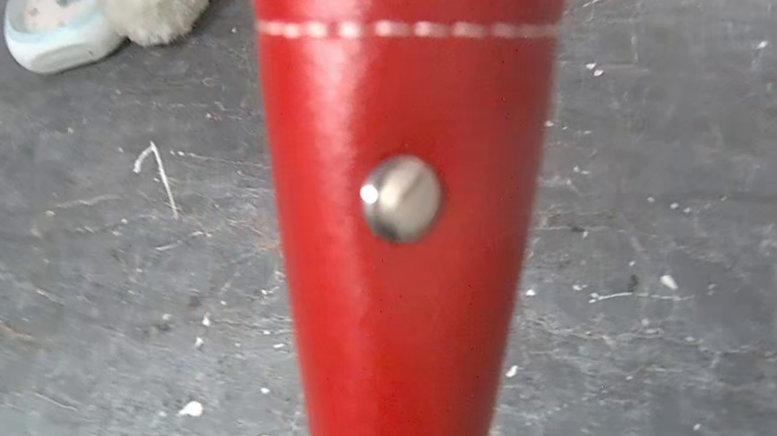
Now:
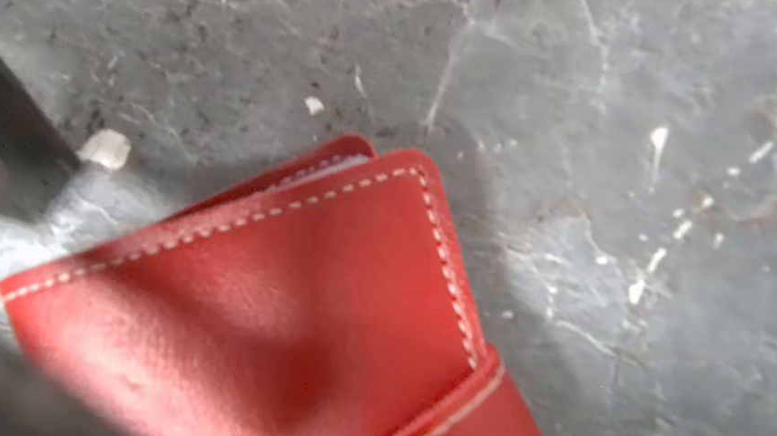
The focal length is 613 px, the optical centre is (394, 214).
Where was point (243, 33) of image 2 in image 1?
[242, 367]
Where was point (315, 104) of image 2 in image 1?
[264, 390]
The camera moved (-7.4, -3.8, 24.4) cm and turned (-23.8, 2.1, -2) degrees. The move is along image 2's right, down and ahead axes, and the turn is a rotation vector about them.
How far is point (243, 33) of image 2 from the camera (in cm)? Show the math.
In image 1: (242, 367)
Lens distortion: small, but non-square pixels can throw off triangulation
Depth by eye ≈ 12.5 cm
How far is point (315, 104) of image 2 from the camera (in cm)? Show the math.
In image 1: (264, 390)
Lens distortion: small, but non-square pixels can throw off triangulation
Depth by eye ≈ 12.2 cm
